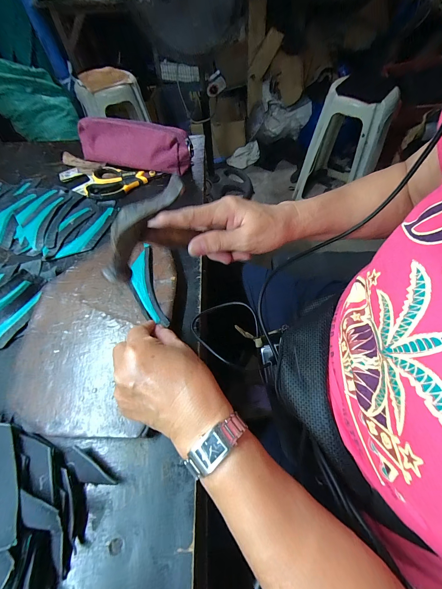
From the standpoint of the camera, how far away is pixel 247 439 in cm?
20.9

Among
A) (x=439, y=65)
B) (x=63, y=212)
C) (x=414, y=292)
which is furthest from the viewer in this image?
(x=439, y=65)

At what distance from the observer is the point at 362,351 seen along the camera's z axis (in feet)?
0.736

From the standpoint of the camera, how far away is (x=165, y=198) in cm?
21.8

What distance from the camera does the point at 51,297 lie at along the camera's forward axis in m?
0.349

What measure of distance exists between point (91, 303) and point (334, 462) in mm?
331

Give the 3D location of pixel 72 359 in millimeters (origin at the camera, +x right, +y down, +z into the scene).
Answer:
(-166, 73, 302)

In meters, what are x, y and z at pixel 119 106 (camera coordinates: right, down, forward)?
(-0.455, -0.851, 1.183)

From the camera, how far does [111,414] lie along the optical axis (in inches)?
10.55

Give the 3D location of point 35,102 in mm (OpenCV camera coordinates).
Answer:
(-968, -1009, 1399)

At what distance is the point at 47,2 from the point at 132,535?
7.234 feet

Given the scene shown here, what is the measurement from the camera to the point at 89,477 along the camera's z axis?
0.827 feet

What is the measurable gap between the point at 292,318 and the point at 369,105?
105.1cm

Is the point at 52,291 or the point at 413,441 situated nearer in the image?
the point at 413,441

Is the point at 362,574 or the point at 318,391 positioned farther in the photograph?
the point at 318,391

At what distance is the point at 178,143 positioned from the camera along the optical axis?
0.467 meters

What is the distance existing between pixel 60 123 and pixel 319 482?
1957 millimetres

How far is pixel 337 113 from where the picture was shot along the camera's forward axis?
1.054 meters

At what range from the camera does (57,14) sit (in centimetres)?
145.7

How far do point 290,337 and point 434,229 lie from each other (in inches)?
7.47

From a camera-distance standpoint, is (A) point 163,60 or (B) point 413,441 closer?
(B) point 413,441

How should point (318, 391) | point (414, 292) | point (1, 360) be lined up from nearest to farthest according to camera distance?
point (414, 292), point (318, 391), point (1, 360)
